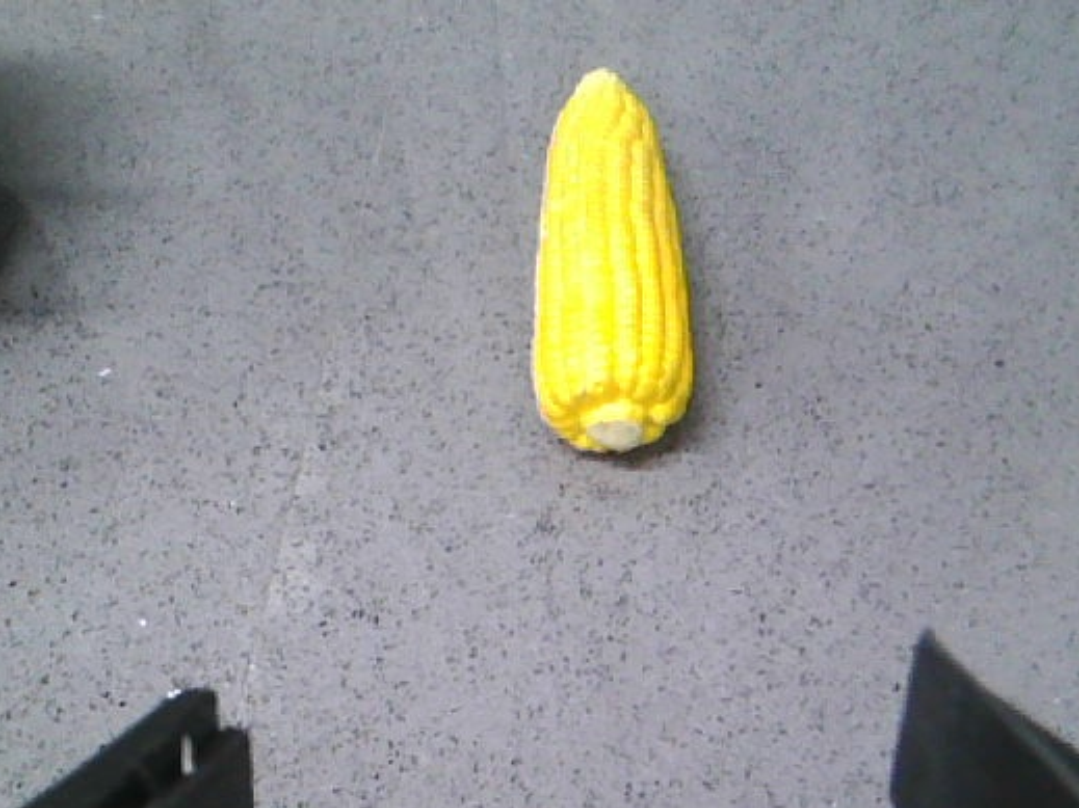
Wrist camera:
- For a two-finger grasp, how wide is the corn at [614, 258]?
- I'd say 4.9 centimeters.
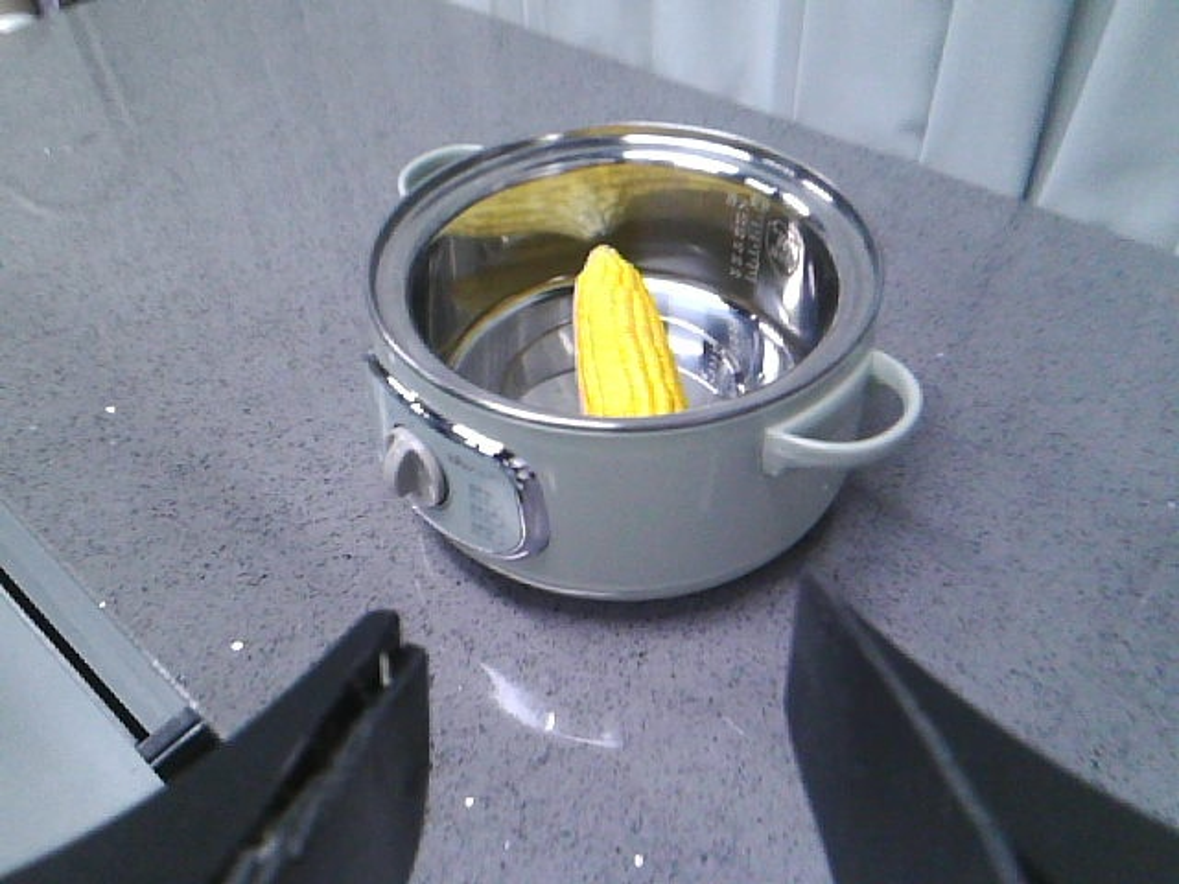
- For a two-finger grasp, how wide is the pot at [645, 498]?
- I'd say 21.5 centimeters.
